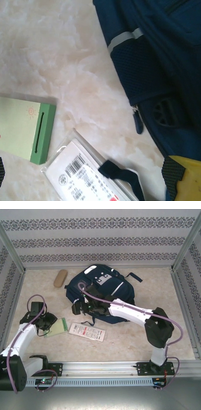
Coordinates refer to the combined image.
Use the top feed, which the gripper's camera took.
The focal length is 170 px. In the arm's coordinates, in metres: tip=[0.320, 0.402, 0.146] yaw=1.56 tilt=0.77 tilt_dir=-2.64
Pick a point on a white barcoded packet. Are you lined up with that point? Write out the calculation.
White barcoded packet: pixel (74, 169)
Spot straight below the gripper: (127, 147)
Gap right in the image ≈ -0.076 m
Gap up in the image ≈ -0.032 m
Image right, in the arm's axes = (cos(yaw), sin(yaw)) = (cos(1.56), sin(1.56)) = (0.011, 1.000)
Image up, in the arm's axes = (-sin(yaw), cos(yaw)) = (-1.000, 0.011)
Move = gap right × image right + gap up × image up = -0.076 × (0.011, 1.000) + (-0.032) × (-1.000, 0.011) = (0.031, -0.076) m
New position = tip + move = (0.320, 0.402) + (0.031, -0.076) = (0.351, 0.326) m
Distance to move = √(0.031² + (-0.076)²) = 0.082 m
Lined up (within 0.02 m)? 0.082 ≥ 0.02, so no
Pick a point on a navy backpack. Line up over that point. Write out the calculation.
Navy backpack: pixel (174, 62)
Spot straight below the gripper: (127, 147)
Gap right in the image ≈ 0.059 m
Gap up in the image ≈ 0.082 m
Image right, in the arm's axes = (cos(yaw), sin(yaw)) = (cos(1.56), sin(1.56)) = (0.011, 1.000)
Image up, in the arm's axes = (-sin(yaw), cos(yaw)) = (-1.000, 0.011)
Move = gap right × image right + gap up × image up = 0.059 × (0.011, 1.000) + 0.082 × (-1.000, 0.011) = (-0.081, 0.060) m
New position = tip + move = (0.320, 0.402) + (-0.081, 0.060) = (0.239, 0.462) m
Distance to move = √((-0.081)² + 0.060²) = 0.101 m
Lined up before the move (within 0.02 m)? 0.101 ≥ 0.02, so no
